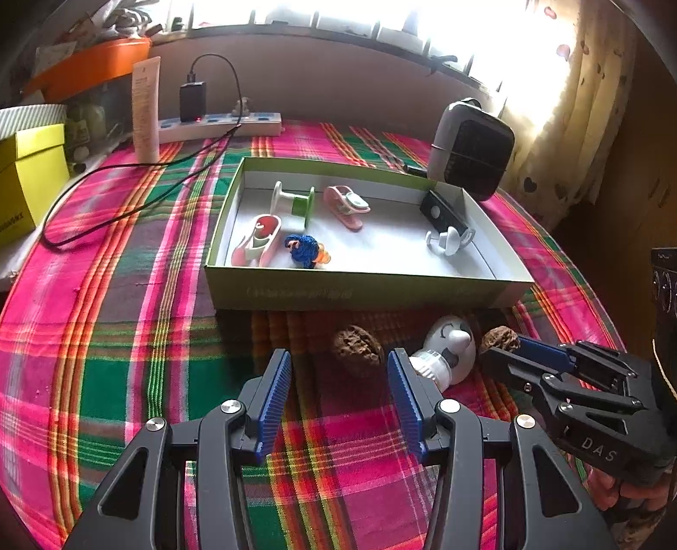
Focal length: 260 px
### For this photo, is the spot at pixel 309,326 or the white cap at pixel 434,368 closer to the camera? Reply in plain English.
Measured from the camera, the closer of the spot at pixel 309,326 and the white cap at pixel 434,368 is the white cap at pixel 434,368.

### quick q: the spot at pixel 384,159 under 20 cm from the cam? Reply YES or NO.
NO

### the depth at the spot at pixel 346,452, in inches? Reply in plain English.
The spot at pixel 346,452 appears at a camera distance of 4.2 in.

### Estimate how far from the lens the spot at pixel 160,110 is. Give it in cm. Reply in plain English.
The spot at pixel 160,110 sits 40.6 cm from the camera.

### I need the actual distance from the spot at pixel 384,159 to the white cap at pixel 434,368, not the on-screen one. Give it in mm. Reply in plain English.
Between the spot at pixel 384,159 and the white cap at pixel 434,368, the distance is 351 mm.

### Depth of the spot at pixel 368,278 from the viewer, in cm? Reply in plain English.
The spot at pixel 368,278 appears at a camera distance of 14.2 cm.

